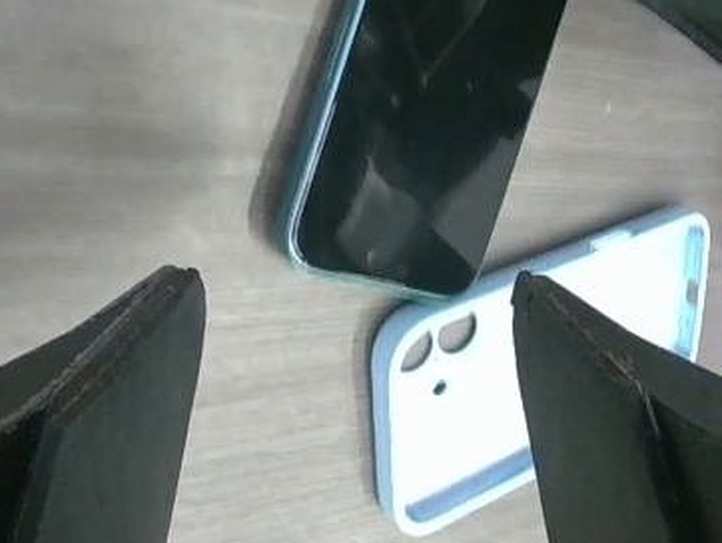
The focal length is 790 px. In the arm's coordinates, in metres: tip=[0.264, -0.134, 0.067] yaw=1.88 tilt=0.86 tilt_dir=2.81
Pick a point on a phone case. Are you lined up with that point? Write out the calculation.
Phone case: at (453, 448)
Going straight down, the gripper lands at: (229, 224)
Error right in the picture ~ 0.077 m
Error up in the picture ~ -0.088 m
Picture right, in the arm's axes = (cos(yaw), sin(yaw)) = (cos(1.88), sin(1.88)) = (-0.304, 0.953)
Picture up, in the arm's axes = (-sin(yaw), cos(yaw)) = (-0.953, -0.304)
Move = error right * picture right + error up * picture up = 0.077 * (-0.304, 0.953) + (-0.088) * (-0.953, -0.304) = (0.060, 0.100) m
Target = tip + move = (0.264, -0.134) + (0.060, 0.100) = (0.324, -0.034) m
Distance to move = sqrt(0.060**2 + 0.100**2) = 0.117 m
Lined up (within 0.02 m)? 0.117 >= 0.02, so no
